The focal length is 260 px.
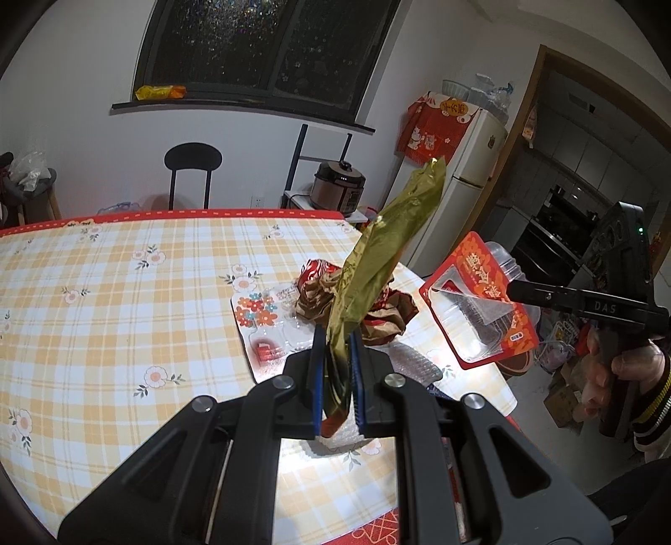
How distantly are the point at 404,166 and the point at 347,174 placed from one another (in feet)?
2.206

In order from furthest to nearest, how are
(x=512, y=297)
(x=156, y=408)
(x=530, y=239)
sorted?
(x=530, y=239)
(x=156, y=408)
(x=512, y=297)

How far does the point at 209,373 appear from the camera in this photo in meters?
0.265

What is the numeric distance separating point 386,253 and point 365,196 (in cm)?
197.6

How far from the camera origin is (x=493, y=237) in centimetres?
294.1

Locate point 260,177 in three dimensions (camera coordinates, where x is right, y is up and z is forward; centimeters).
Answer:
(-43.5, 52.5, 138.9)

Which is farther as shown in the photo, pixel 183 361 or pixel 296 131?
pixel 296 131

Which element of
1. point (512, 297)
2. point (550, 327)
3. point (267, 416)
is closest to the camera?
point (267, 416)

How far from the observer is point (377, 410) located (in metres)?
0.067

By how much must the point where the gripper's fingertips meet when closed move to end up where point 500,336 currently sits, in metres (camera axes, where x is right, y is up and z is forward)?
(0.150, -0.027, 0.065)

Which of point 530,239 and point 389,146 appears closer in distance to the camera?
point 389,146

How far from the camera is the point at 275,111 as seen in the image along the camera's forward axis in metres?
1.160

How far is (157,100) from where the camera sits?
75.3cm

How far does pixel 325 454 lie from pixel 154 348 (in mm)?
243

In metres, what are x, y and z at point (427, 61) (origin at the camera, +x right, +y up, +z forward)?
(0.669, 1.515, 1.349)

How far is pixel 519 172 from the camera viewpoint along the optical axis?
2810mm

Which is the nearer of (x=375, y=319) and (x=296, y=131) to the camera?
(x=375, y=319)

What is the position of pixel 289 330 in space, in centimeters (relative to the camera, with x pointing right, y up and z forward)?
(-6.4, -8.6, 34.6)

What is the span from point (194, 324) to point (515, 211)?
348.0cm

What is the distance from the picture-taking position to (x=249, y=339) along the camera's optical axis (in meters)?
0.316

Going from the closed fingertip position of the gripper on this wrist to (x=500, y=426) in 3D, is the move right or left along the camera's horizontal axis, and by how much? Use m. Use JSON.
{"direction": "right", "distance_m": 0.045}

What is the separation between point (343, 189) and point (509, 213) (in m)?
2.604

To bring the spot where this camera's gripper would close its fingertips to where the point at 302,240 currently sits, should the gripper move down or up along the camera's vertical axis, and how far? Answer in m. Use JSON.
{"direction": "up", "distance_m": 0.097}

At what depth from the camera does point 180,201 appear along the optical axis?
1166 mm

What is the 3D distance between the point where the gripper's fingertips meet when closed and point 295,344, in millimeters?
217

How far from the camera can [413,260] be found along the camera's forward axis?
1804 mm

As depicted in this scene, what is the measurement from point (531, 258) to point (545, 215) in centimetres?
69.1
